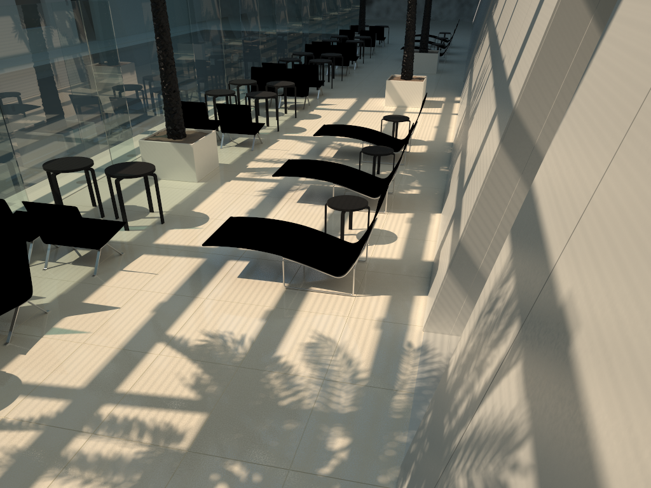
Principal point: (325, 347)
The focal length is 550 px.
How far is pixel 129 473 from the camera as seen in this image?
411 cm

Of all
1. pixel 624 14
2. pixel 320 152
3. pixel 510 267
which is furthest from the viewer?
pixel 320 152

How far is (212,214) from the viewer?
841 cm

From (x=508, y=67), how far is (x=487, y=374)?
463 centimetres

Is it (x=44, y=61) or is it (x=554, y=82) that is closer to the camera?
(x=554, y=82)

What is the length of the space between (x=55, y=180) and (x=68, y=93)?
1972 mm

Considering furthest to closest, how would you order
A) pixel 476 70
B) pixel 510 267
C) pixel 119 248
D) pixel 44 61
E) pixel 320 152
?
pixel 476 70 > pixel 320 152 > pixel 44 61 > pixel 119 248 > pixel 510 267

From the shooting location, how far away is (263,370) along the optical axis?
17.0 ft

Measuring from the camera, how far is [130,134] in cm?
964

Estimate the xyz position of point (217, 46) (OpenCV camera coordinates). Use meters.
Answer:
(-2.63, -7.36, 13.55)

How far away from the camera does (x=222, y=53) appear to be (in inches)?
545

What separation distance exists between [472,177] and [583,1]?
1962 millimetres

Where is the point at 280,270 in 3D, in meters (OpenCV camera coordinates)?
(-0.56, -0.95, 6.88)

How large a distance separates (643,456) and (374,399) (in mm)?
3784

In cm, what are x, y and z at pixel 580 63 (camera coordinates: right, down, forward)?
(191, -212, 415)

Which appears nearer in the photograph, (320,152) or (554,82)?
(554,82)

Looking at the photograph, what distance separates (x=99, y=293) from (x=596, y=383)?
19.6 feet

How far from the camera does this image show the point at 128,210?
27.9 ft

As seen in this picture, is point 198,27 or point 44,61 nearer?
point 44,61

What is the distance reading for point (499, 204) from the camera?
4.86 meters

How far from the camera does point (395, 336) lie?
18.6 ft

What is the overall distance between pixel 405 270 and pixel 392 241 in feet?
2.87

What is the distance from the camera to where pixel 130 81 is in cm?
1021
